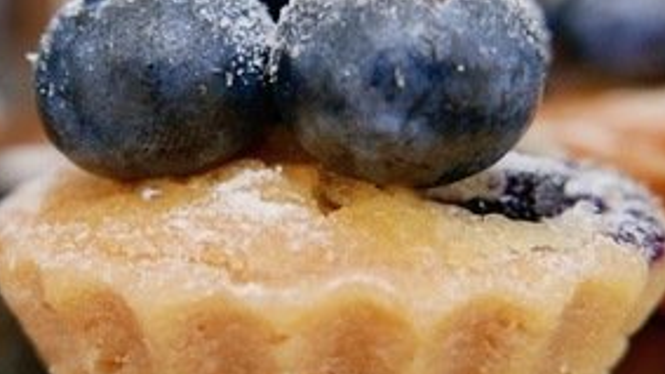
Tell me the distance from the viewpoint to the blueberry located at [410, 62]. 4.5 inches
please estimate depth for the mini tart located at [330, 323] 4.5 inches
